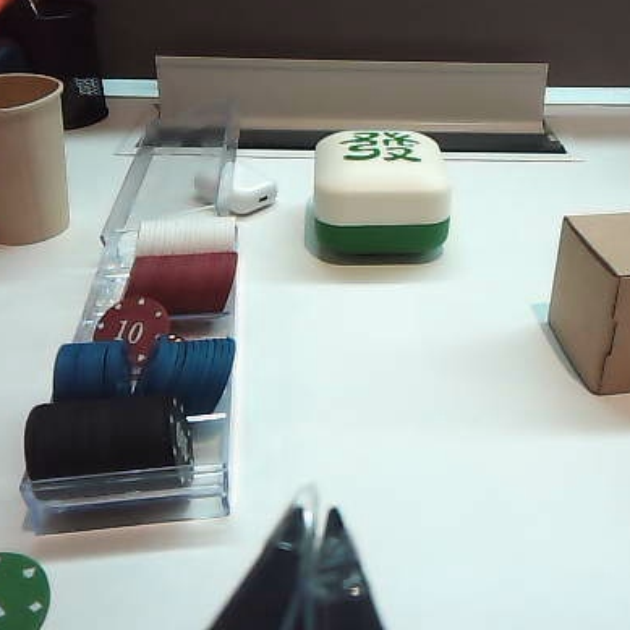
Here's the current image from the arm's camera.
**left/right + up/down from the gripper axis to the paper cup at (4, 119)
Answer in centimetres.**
21.8 centimetres left; 6.8 centimetres down

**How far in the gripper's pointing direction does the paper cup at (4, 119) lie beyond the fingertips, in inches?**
13.8 inches

